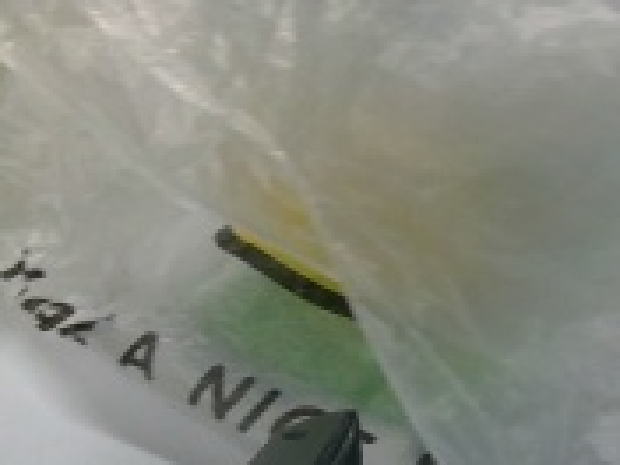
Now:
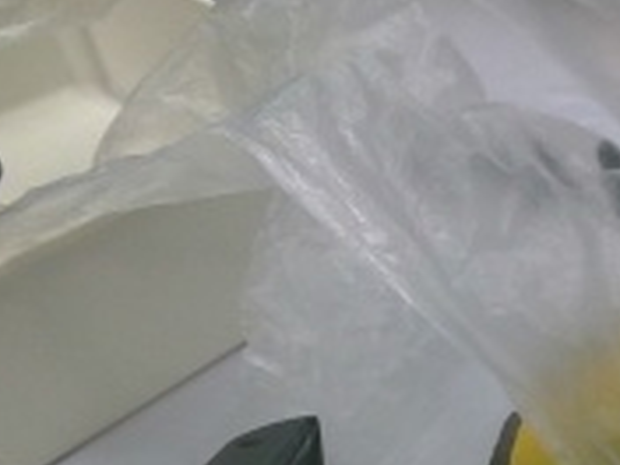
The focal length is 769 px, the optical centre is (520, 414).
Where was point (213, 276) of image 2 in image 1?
[2, 148]
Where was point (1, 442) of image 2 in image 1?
out of view
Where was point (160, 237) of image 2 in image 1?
out of view
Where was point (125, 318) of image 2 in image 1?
out of view
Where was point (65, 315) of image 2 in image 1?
out of view
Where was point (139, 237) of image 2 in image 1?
out of view
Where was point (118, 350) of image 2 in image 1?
out of view
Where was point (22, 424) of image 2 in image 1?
out of view
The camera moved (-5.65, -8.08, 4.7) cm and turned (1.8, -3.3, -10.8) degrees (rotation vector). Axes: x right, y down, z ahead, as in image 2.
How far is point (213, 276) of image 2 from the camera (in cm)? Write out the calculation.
Match in image 1: (2, 148)
Lens distortion: small
Without the rotation = (2, 148) rotated by (-1.8, 3.3, 10.8) degrees = (123, 99)
Shift in y = 99 - 276 = -177 px
Pixels from centre = 99 - 414 = -315 px
Depth = (focal length · move down - pixels from centre · move ahead) / shift = (769 · (-8.08) - (-315) · 4.7) / (-177) = (-6213.52 - (-1480.5)) / (-177) = -4733.02 / (-177) = 26.7 cm
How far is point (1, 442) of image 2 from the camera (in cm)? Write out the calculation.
Match in image 1: out of view, so can't triangulate
Depth ≈ 24.3 cm
